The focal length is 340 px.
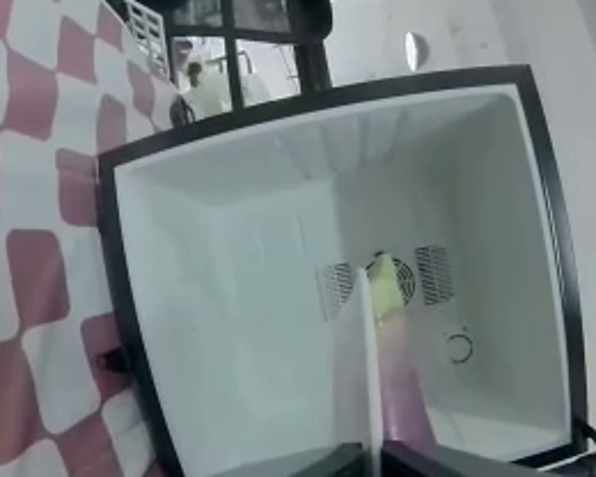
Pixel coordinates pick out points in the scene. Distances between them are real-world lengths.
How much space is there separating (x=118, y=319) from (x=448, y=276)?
0.454 metres

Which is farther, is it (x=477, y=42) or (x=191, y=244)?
(x=477, y=42)

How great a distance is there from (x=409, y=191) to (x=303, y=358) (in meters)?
0.313

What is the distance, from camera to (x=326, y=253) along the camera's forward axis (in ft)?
1.764

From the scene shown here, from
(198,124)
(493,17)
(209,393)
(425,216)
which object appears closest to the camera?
(198,124)

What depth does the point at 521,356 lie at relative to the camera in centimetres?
34.4

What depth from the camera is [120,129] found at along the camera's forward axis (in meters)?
0.460

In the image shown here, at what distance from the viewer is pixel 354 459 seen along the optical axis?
87mm

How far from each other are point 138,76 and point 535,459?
2.443 ft

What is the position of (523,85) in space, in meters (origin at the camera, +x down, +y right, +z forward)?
(-0.165, 0.225, 0.300)

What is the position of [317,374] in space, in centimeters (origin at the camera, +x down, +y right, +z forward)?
(21.7, 2.7, 52.4)

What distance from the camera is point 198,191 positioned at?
48.0 cm

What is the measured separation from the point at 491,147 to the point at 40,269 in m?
0.476

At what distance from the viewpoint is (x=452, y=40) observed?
14.043 ft

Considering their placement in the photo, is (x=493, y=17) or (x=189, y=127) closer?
(x=189, y=127)

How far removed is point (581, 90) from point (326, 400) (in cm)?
404.6

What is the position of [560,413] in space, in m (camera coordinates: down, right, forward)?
(0.185, 0.277, 0.274)

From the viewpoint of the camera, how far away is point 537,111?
0.975ft

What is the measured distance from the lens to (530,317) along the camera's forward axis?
0.324m

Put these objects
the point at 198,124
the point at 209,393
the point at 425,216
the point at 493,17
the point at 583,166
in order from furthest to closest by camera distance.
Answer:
the point at 493,17, the point at 583,166, the point at 425,216, the point at 209,393, the point at 198,124

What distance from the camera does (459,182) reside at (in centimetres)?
45.1

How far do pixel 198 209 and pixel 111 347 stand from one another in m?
0.241
